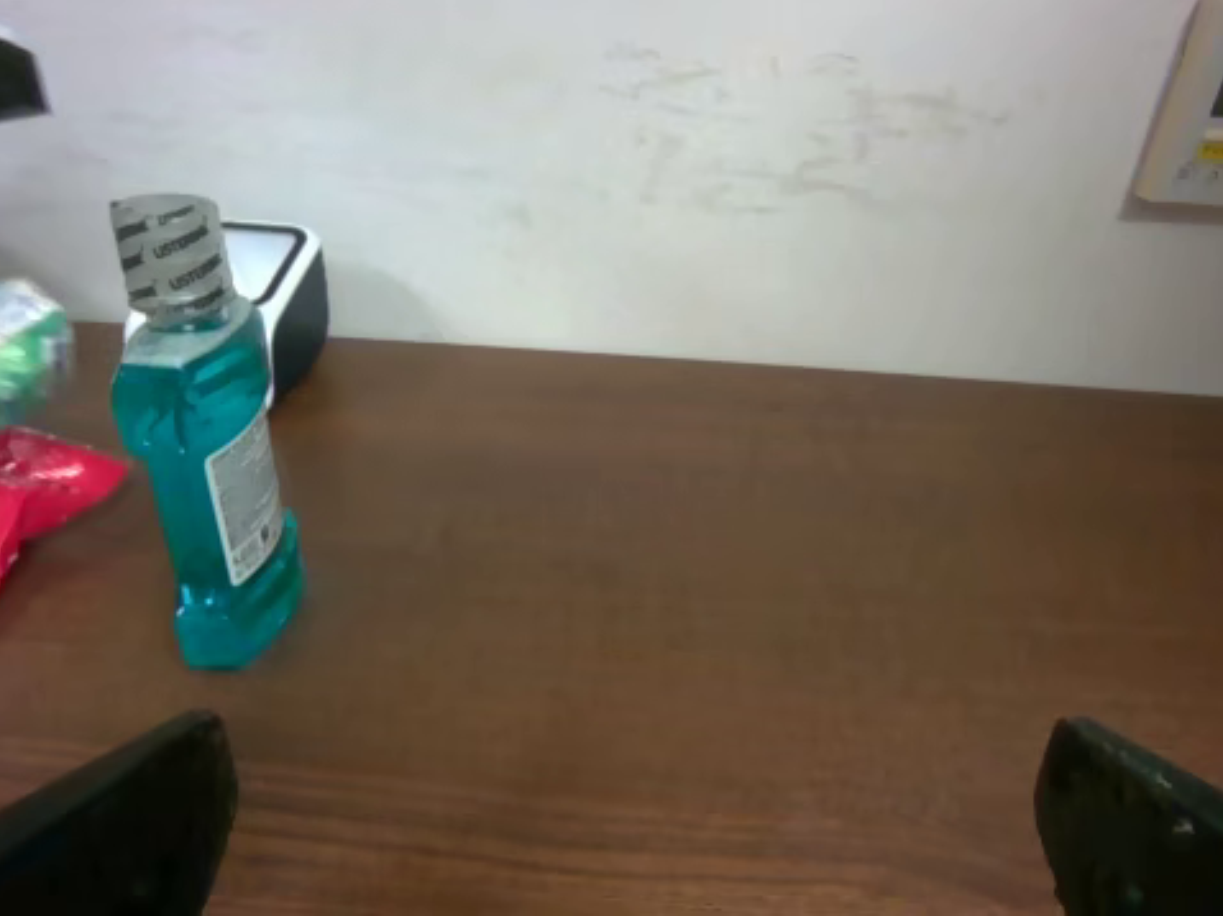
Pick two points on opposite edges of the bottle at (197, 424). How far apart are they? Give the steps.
True span ≈ 17.7 cm
Endpoints: (160, 196), (237, 666)
Span in the image = √((237 − 160)² + (666 − 196)²) = 476 px
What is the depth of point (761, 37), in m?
0.53
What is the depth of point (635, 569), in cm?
40.3
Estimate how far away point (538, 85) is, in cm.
54.6
